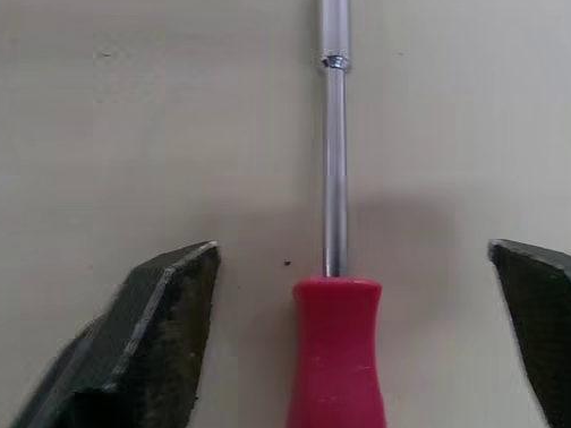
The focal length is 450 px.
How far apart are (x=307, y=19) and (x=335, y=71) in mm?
19

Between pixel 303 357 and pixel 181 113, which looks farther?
pixel 181 113

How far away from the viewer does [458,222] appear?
111 millimetres

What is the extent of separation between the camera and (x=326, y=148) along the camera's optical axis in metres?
0.114

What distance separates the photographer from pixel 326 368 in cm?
9.0

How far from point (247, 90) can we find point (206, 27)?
2.1 centimetres

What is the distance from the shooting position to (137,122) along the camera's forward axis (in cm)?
11.5

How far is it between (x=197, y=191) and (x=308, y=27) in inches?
2.23

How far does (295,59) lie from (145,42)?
0.040 m

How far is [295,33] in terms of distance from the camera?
125mm

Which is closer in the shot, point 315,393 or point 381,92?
point 315,393

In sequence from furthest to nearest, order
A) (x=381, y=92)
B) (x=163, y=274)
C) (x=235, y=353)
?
(x=381, y=92), (x=235, y=353), (x=163, y=274)

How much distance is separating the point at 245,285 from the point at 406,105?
6.4cm

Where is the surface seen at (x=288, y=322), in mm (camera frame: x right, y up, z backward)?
(1, -25, -103)

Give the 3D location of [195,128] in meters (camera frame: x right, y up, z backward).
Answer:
(-0.023, 0.022, -0.116)

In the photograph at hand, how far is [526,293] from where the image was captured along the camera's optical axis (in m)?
0.081

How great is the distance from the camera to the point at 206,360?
98 millimetres

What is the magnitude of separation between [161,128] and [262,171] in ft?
0.091

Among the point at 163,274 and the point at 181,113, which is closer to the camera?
the point at 163,274

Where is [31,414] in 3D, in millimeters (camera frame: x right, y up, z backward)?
(-33, -26, -58)

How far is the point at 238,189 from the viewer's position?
0.366 ft

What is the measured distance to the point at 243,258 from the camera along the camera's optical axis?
10.7cm

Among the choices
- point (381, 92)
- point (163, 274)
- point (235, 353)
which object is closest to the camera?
point (163, 274)
